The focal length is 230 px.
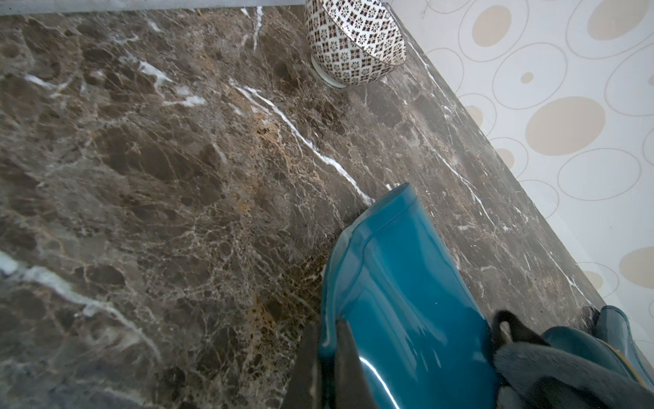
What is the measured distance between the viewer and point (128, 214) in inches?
4.85

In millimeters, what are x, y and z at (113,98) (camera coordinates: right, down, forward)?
(-129, -60, 140)

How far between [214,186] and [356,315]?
11.8 centimetres

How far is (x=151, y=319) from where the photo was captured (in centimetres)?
11.3

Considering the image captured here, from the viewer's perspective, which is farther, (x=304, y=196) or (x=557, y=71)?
(x=557, y=71)

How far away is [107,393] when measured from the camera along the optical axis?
98 mm

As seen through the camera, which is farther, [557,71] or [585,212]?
[585,212]

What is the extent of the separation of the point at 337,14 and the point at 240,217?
0.249 meters

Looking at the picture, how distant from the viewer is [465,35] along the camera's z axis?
44.7cm

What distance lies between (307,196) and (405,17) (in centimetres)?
50.3

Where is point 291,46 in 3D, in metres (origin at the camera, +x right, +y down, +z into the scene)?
(-0.036, -0.159, 0.247)

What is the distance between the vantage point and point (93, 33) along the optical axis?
0.147m

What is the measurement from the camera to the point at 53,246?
0.343 ft

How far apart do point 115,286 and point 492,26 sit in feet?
2.024

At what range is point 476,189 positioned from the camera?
360mm

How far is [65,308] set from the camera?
0.329 feet

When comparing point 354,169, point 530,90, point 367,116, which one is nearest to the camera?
point 354,169
